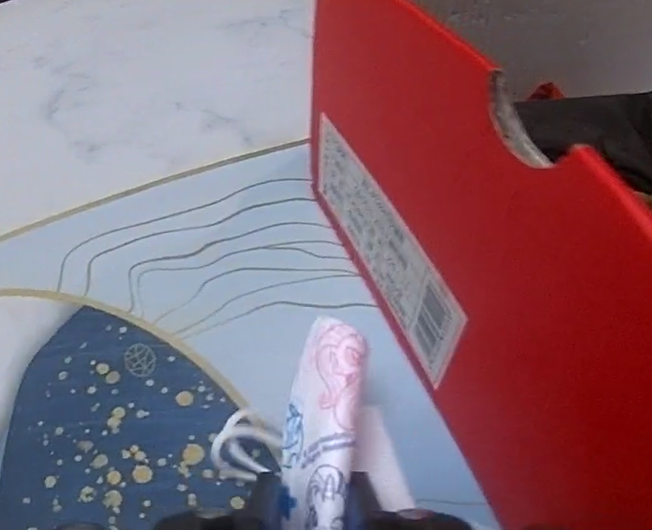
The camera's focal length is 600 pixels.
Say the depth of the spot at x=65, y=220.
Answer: I'd estimate 240mm.
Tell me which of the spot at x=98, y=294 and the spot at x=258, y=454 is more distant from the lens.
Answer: That's the spot at x=98, y=294.
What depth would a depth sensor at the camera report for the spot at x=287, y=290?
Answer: I'd estimate 219mm.
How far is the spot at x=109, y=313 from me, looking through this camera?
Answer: Looks like 208mm.
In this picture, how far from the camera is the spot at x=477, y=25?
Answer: Somewhere near 226mm.
